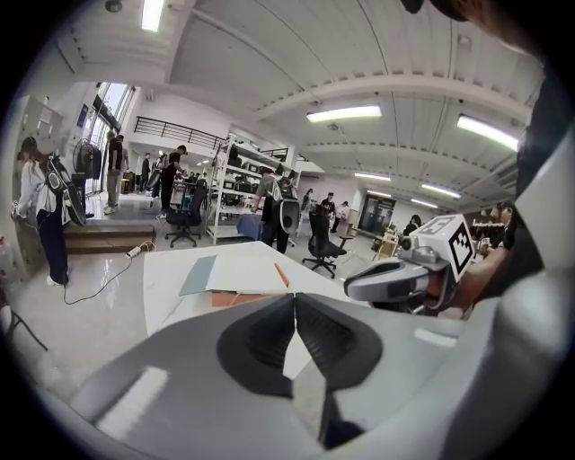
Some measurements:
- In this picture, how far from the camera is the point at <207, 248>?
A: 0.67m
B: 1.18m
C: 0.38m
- A
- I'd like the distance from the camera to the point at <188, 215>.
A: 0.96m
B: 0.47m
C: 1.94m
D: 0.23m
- C
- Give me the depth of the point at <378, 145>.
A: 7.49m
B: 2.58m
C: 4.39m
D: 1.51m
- B
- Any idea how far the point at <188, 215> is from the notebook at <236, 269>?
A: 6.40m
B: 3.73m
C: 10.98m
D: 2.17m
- D
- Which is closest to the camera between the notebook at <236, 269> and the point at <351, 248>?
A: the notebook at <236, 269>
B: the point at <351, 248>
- A
